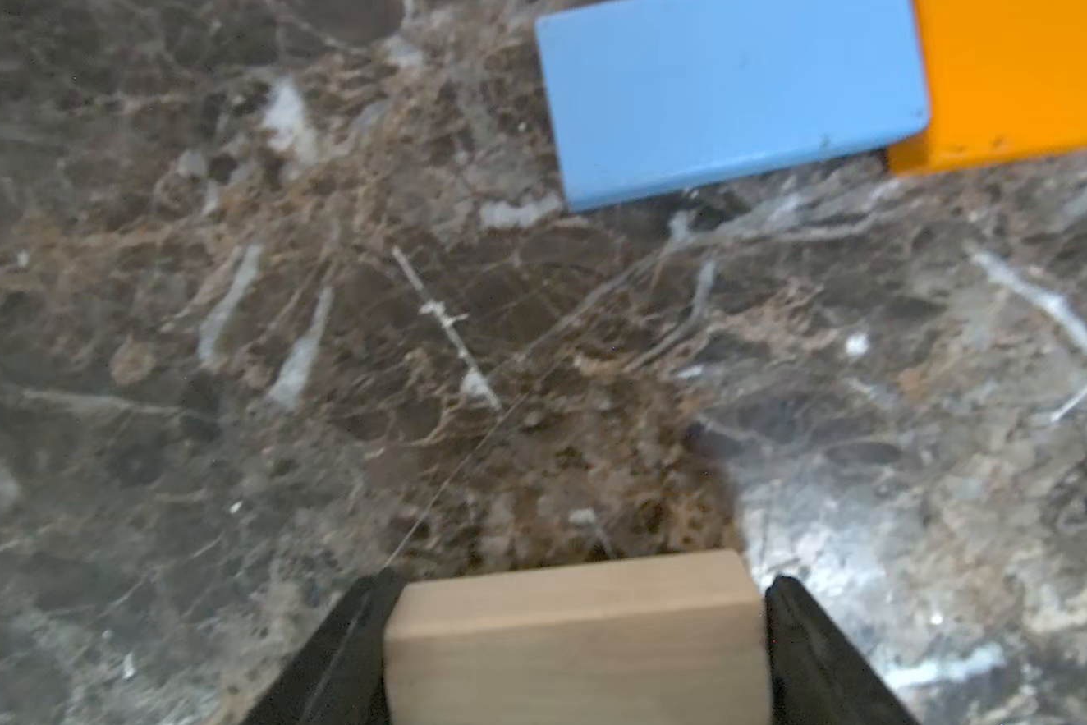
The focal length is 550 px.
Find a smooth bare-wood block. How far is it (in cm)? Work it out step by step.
Location: (584, 676)
Endpoints: (387, 693), (768, 666)
Apparent span = sqrt((768 - 387)**2 + (693 - 666)**2) = 382 px
True span ~ 5.7 cm
Distance = focal length * true span / apparent span = 550 * 5.7 / 382 = 8.2 cm
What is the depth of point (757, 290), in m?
0.105
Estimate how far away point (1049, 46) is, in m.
0.090
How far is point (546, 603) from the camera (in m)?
0.087
